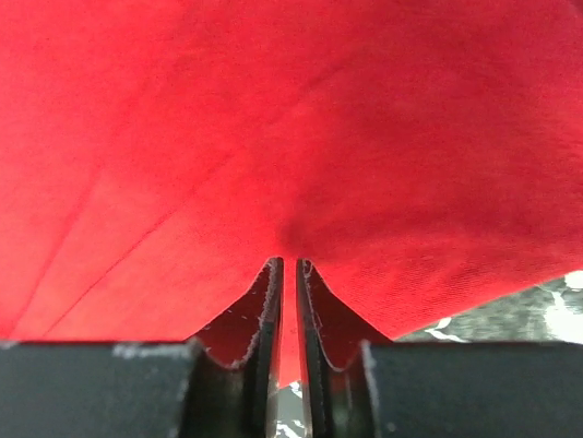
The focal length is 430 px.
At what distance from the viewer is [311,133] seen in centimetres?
12.8

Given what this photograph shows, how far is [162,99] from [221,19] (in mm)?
35

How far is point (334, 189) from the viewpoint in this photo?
13.6 cm

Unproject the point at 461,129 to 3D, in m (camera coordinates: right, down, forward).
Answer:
(0.045, -0.024, 0.113)

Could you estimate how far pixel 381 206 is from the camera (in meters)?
0.134

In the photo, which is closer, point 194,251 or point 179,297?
point 194,251

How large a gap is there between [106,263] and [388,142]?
14.5cm

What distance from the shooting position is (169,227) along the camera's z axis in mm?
173

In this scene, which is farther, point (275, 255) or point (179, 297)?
point (179, 297)

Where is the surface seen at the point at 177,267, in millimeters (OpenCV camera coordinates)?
(-49, 21, 185)

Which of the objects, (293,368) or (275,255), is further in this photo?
(293,368)

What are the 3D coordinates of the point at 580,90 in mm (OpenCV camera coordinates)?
(70, -31, 101)

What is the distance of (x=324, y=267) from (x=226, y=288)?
49mm

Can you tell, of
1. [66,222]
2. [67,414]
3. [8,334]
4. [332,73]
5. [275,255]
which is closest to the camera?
[67,414]

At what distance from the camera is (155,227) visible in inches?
6.95

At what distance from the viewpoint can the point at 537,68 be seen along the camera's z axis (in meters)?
0.102

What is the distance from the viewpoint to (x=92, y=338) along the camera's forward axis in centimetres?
24.2

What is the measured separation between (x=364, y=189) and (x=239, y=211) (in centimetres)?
4.7

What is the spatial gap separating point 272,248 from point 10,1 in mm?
121

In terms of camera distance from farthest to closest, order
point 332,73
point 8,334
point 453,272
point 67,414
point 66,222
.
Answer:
point 8,334
point 66,222
point 453,272
point 332,73
point 67,414

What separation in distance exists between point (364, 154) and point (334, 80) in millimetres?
23

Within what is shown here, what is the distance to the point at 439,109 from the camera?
113 millimetres

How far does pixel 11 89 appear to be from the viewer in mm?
160
